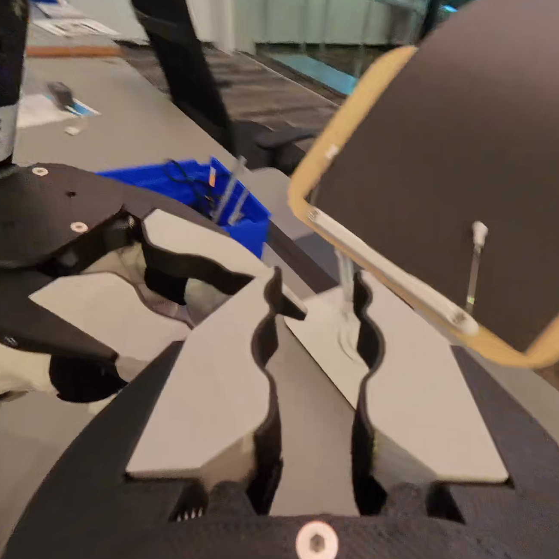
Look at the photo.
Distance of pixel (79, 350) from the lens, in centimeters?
12.6
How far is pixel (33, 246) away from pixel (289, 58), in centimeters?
545.4
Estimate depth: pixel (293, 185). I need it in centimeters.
44.4
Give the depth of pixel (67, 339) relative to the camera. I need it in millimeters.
127
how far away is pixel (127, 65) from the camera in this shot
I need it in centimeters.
159.4
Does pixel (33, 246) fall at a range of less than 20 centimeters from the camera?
yes
